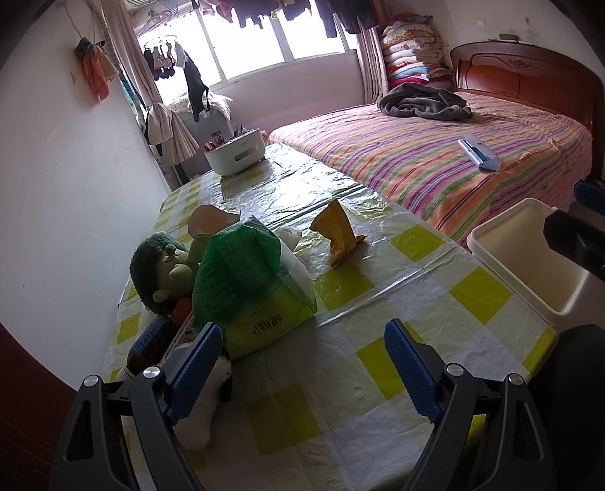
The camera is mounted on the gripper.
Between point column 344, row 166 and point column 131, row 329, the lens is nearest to point column 131, row 329.
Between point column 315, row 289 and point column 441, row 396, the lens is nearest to point column 441, row 396.
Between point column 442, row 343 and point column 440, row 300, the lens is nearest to point column 442, row 343.
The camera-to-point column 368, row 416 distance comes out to 14.1 centimeters.
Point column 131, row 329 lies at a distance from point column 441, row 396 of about 41.8 centimeters.
